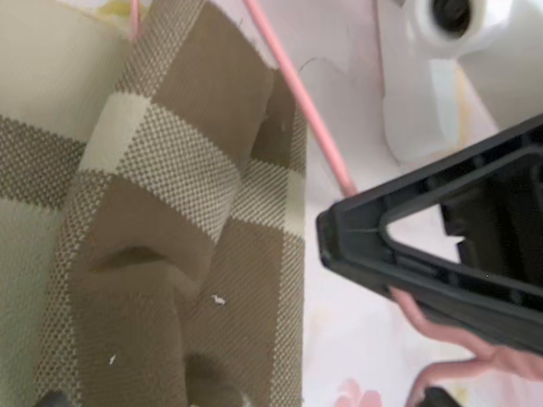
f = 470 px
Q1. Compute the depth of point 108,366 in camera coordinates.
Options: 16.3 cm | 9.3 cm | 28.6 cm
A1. 16.3 cm

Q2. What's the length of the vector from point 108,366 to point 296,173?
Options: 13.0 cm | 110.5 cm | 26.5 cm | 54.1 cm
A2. 13.0 cm

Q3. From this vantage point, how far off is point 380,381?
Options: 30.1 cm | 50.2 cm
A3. 30.1 cm

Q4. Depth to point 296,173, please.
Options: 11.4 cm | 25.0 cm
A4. 25.0 cm

